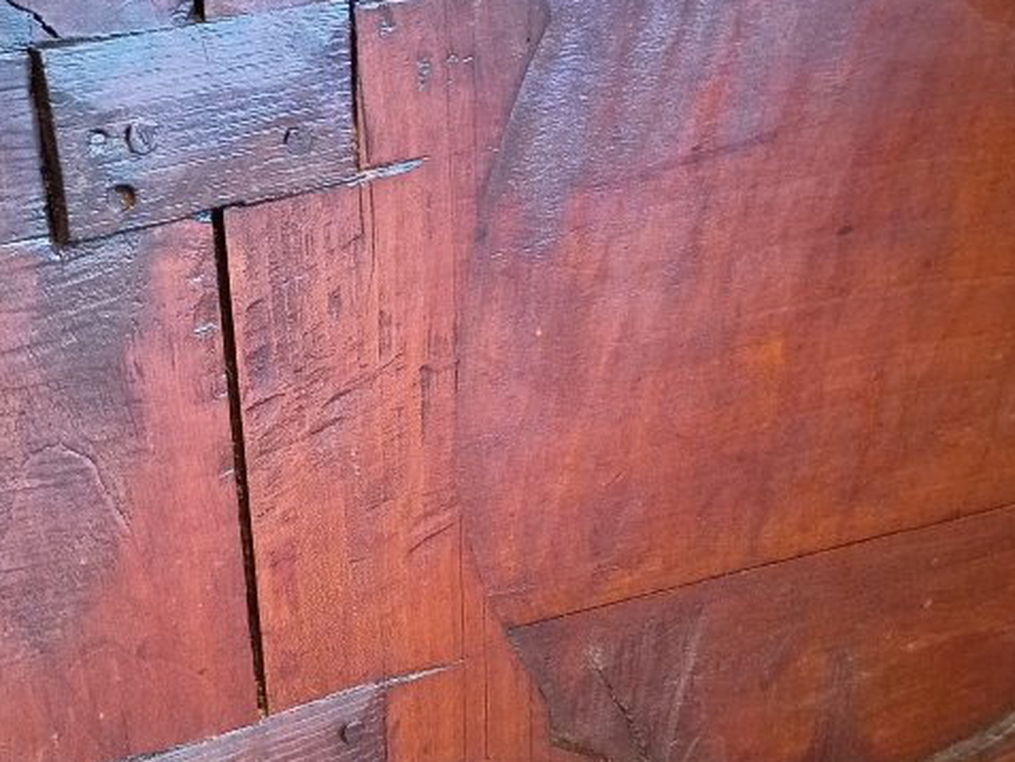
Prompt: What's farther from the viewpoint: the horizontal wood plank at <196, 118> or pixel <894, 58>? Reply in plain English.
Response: Between the horizontal wood plank at <196, 118> and pixel <894, 58>, the more distant from the lens is pixel <894, 58>.

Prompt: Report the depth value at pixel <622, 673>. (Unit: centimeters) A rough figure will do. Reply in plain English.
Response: In this image, the depth of pixel <622, 673> is roughly 111 centimeters.

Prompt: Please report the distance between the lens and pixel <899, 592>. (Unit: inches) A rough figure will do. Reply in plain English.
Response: The camera is separated from pixel <899, 592> by 47 inches.

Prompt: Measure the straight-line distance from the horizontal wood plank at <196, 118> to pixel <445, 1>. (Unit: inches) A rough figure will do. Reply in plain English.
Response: The distance separating the horizontal wood plank at <196, 118> and pixel <445, 1> is roughly 4 inches.

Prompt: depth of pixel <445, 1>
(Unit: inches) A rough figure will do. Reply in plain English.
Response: Pixel <445, 1> appears at a camera distance of 36 inches.

